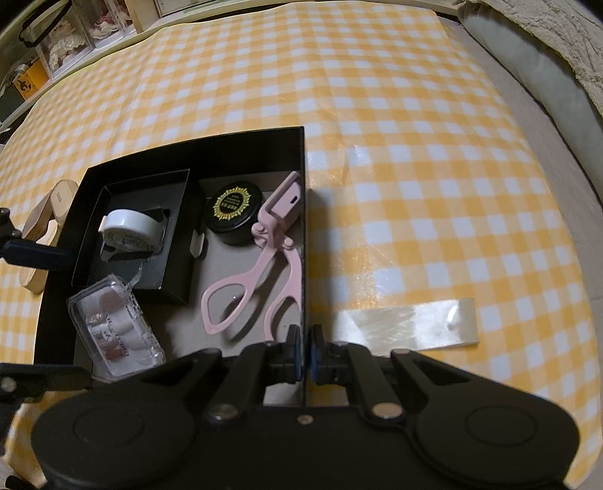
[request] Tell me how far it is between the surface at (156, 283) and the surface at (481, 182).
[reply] approx. 28.5 centimeters
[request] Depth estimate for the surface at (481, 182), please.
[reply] approx. 22.0 centimeters
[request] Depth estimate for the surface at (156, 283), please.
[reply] approx. 17.1 centimeters
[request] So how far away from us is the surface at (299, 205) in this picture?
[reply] approx. 18.9 centimeters
